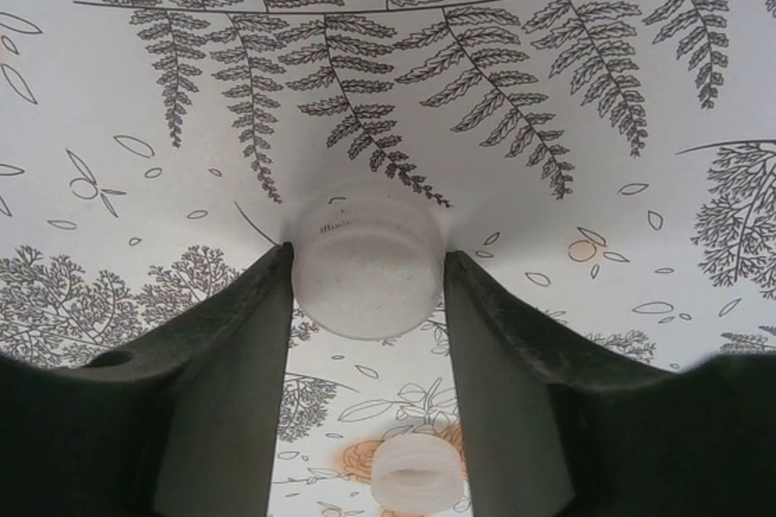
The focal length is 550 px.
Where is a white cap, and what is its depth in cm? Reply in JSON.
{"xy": [367, 272], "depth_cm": 13.7}
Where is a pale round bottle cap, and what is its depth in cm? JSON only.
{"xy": [417, 467], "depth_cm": 20.3}
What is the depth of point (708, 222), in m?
0.140
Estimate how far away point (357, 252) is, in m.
0.134
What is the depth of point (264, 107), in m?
0.127
